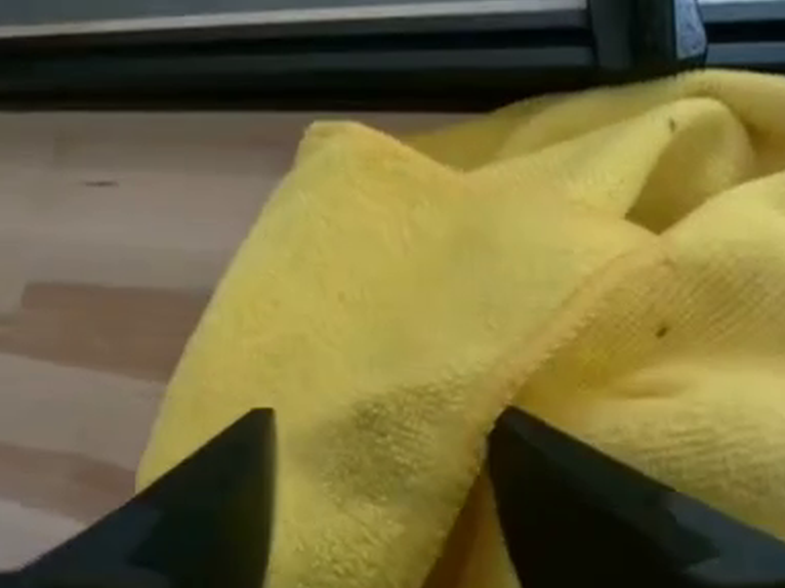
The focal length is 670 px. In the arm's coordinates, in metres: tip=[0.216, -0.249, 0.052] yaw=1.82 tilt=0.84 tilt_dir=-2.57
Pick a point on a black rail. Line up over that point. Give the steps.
Black rail: at (275, 44)
Spot straight below the gripper: (425, 466)
Error right in the image ≈ -0.044 m
Error up in the image ≈ 0.145 m
Image right, in the arm's axes = (cos(yaw), sin(yaw)) = (cos(1.82), sin(1.82)) = (-0.247, 0.969)
Image up, in the arm's axes = (-sin(yaw), cos(yaw)) = (-0.969, -0.247)
Move = error right · image right + error up · image up = -0.044 · (-0.247, 0.969) + 0.145 · (-0.969, -0.247) = (-0.130, -0.078) m
Target = tip + move = (0.216, -0.249) + (-0.130, -0.078) = (0.086, -0.327) m
Distance to move = √((-0.130)² + (-0.078)²) = 0.152 m
Lined up already (within 0.02 m)? 0.152 ≥ 0.02, so no
